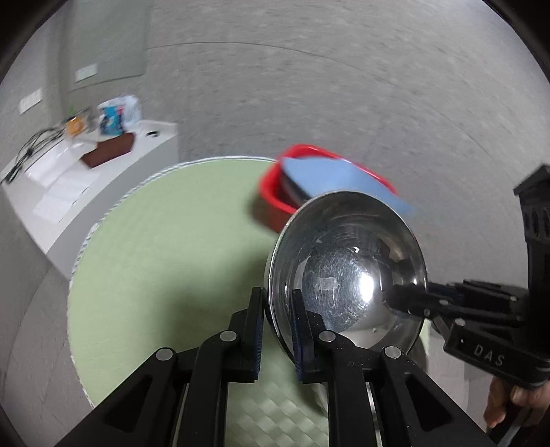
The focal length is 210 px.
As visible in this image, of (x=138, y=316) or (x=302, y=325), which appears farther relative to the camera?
(x=138, y=316)

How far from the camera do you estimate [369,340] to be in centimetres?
15.1

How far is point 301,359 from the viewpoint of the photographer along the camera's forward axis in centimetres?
6.8

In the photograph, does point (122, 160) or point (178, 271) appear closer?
point (178, 271)

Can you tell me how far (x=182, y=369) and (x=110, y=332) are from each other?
0.266m

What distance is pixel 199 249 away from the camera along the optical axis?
342 mm

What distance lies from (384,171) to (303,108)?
30.4 centimetres

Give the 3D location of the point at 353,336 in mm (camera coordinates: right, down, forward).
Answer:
(64, 81, 154)

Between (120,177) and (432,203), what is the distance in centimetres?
102.9

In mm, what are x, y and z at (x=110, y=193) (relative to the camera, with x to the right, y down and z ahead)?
(-492, -130, 499)

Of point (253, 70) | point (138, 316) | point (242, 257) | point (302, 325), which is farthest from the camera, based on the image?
point (253, 70)

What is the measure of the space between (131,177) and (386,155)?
2.617 feet

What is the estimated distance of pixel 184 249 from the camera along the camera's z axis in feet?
1.098

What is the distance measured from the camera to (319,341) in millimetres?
72

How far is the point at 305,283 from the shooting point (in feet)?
0.517

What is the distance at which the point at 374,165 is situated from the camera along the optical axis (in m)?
0.575

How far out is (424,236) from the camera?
2.236 ft

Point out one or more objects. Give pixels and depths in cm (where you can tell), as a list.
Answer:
- red basket [275,203]
- round green table [165,248]: 32.6 cm
- steel bowl [347,275]: 16.7 cm
